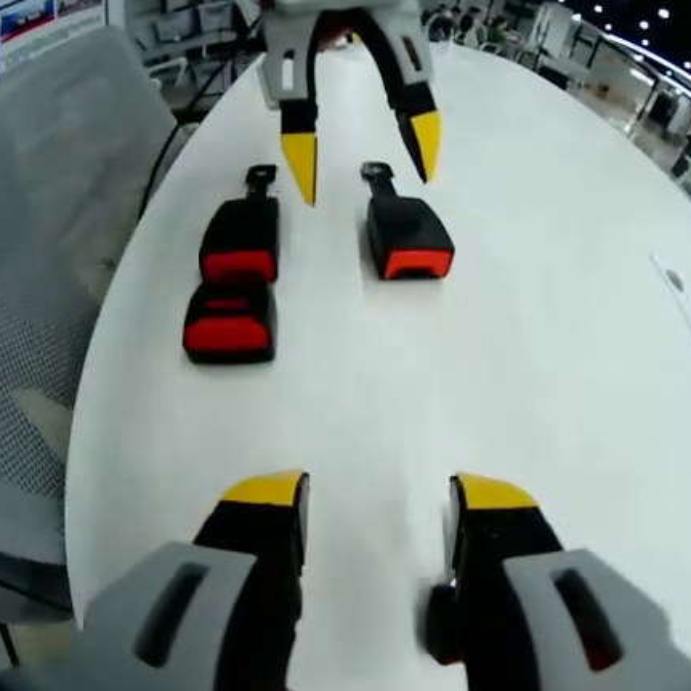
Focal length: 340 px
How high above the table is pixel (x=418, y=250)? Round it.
It's 3 centimeters up.

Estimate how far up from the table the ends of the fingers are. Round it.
The drop is 3 centimeters.

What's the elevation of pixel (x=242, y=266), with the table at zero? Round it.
Its height is 2 centimeters.

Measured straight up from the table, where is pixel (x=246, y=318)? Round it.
Its height is 3 centimeters.

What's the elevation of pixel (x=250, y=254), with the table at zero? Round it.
It's 3 centimeters up.

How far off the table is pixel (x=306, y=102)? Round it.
It's 10 centimeters up.

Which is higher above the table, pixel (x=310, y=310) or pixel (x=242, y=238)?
Pixel (x=242, y=238) is higher.

